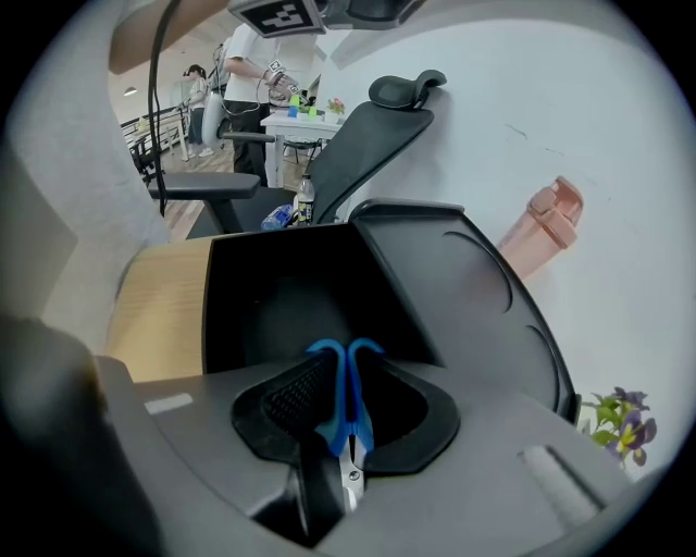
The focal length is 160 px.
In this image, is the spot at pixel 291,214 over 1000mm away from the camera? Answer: no
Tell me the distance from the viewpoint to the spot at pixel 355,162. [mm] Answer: 435mm
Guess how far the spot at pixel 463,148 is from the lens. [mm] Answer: 322mm
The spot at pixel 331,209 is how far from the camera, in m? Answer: 0.479m
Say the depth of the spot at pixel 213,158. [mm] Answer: 1961mm
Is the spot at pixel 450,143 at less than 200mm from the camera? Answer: no
